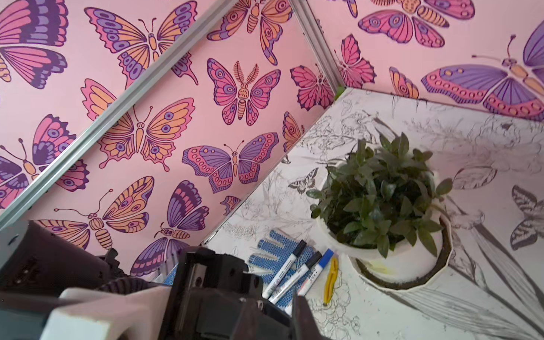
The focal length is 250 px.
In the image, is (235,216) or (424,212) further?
(235,216)

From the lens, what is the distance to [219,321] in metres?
0.13

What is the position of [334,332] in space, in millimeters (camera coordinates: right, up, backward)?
(100, -245, -403)

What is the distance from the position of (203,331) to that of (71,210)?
0.68m

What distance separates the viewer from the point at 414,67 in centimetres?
55.1

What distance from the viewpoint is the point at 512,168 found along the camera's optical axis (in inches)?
15.41

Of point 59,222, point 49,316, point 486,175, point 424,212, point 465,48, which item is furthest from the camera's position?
point 59,222

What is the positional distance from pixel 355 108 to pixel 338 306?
18.88 inches

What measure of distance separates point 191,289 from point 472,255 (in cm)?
39.7

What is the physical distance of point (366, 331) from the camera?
1.240 ft

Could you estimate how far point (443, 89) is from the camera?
1.740 feet

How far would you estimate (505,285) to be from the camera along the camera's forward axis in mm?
321

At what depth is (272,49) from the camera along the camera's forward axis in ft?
2.31

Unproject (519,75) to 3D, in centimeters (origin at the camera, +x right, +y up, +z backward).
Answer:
(39.4, 14.1, -39.8)

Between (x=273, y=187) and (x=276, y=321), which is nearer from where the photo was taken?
(x=276, y=321)

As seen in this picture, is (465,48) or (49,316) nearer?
(49,316)

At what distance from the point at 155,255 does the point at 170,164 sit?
0.916ft

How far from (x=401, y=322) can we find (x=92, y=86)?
72.9 centimetres

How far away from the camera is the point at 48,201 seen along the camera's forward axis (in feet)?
1.97

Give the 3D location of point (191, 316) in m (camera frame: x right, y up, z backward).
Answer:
(-0.045, -0.076, -0.139)

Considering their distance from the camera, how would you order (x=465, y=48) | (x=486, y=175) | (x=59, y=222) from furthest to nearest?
(x=59, y=222) > (x=465, y=48) > (x=486, y=175)

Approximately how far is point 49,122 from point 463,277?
817mm

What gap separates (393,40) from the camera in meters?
0.55
